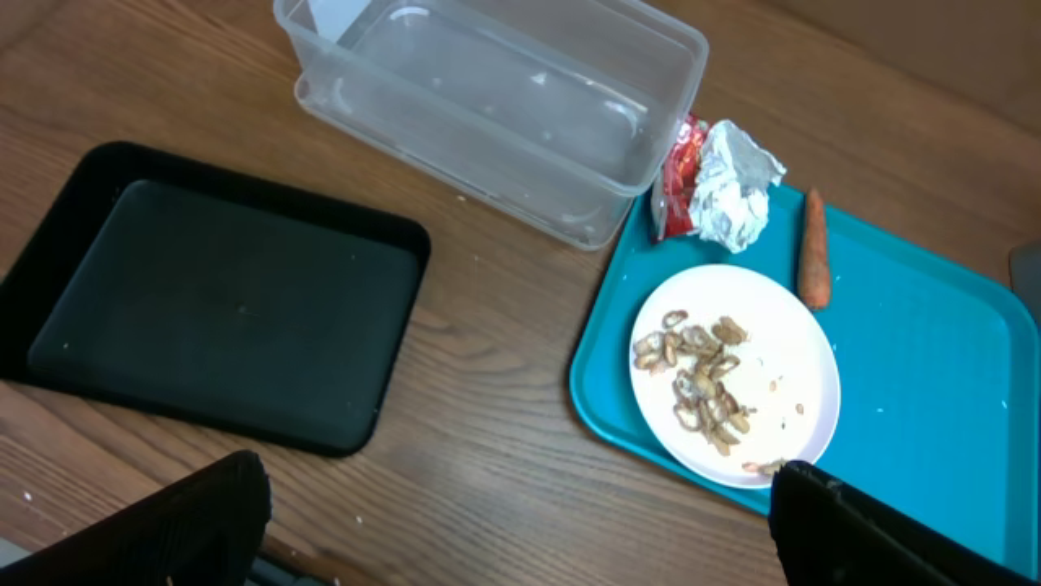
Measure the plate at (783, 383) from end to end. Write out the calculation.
True size ≈ 17.1 cm
Opposite edges: (682, 271), (775, 458)
Size in the image = √((775 - 682)² + (458 - 271)²) = 209 px
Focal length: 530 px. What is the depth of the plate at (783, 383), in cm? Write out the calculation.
Depth = focal length × true size / size in the image = 530 × 17.1 / 209 = 43.4 cm
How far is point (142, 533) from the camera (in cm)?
6.5
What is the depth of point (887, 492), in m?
0.44
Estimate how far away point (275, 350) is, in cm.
40.1
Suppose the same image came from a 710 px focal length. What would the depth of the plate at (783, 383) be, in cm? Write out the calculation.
Depth = focal length × true size / size in the image = 710 × 17.1 / 209 = 58.1 cm
